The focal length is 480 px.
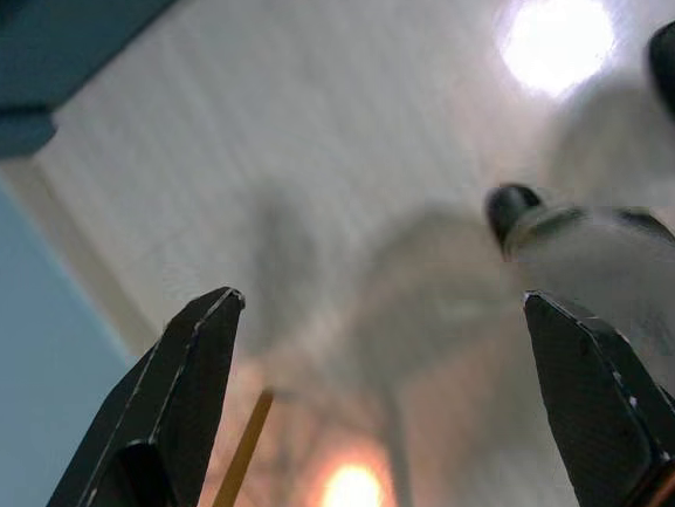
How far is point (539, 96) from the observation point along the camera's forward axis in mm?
557

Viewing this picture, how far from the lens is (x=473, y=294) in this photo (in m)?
0.629

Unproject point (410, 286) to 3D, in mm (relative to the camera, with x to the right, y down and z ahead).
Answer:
(99, 45, 650)

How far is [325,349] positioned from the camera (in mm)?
704

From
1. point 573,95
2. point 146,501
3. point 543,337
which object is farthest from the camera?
point 573,95

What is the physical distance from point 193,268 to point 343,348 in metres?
0.255

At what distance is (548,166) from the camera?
570 mm

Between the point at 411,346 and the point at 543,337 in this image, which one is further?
the point at 411,346

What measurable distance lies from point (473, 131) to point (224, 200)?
353 millimetres

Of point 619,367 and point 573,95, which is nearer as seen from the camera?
point 619,367

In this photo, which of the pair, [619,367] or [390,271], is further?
[390,271]

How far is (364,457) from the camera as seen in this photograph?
740 millimetres

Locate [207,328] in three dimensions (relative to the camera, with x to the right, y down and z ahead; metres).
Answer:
(-0.024, 0.014, 0.089)

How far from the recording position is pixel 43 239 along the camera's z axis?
67.9cm

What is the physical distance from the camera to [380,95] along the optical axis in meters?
0.595

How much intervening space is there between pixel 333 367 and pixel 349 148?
31.9 cm

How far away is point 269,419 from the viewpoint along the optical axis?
2.497 ft

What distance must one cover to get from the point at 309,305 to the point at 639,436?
627 mm

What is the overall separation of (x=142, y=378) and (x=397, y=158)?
1.852 ft

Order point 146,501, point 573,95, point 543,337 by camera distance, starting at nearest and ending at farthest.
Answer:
point 146,501 → point 543,337 → point 573,95

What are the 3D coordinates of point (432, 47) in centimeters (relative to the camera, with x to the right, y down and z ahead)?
(11.6, -25.2, 57.3)

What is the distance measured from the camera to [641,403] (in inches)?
2.81

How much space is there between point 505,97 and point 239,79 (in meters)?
0.344
